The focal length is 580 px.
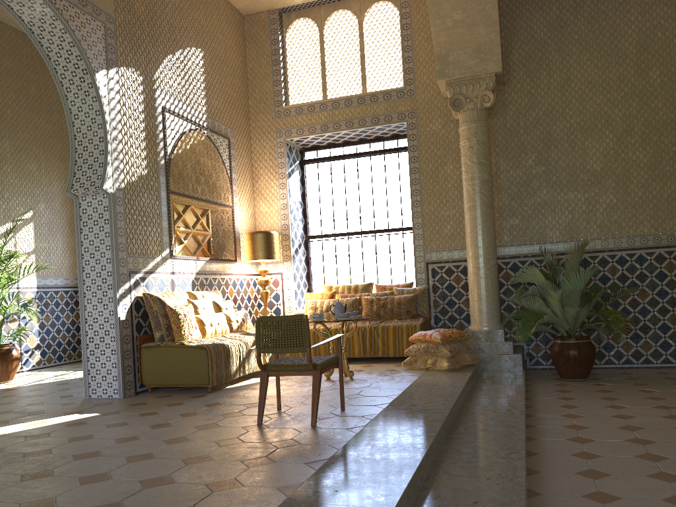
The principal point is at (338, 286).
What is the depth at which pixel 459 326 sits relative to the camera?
12.2 meters

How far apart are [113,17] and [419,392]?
291 inches

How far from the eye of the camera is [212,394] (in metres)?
8.73

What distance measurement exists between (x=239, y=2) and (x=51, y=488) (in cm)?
1155

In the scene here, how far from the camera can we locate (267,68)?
530 inches

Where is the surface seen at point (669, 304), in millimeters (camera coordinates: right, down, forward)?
(6243, 349, 11022)

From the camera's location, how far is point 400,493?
13.5 ft

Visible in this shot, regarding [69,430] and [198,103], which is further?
[198,103]

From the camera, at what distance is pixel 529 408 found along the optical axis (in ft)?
27.1

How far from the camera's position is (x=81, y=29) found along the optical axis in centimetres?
844

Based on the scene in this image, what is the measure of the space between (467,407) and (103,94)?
6990mm

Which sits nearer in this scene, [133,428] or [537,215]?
[133,428]

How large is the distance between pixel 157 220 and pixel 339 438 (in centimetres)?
583

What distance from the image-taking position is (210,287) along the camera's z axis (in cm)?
1150

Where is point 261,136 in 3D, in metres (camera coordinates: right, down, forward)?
(-1.77, -3.45, 13.53)

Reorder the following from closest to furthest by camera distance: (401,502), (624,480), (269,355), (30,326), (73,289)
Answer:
(401,502) < (624,480) < (269,355) < (30,326) < (73,289)

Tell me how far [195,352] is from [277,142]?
633cm

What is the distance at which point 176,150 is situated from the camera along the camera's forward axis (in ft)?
34.8

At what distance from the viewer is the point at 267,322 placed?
21.3 feet

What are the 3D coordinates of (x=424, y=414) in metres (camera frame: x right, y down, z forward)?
(0.98, 1.44, 6.59)

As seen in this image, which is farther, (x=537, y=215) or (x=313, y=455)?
(x=537, y=215)

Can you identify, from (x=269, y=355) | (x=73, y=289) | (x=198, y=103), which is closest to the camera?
(x=269, y=355)

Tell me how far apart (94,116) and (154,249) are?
2272mm
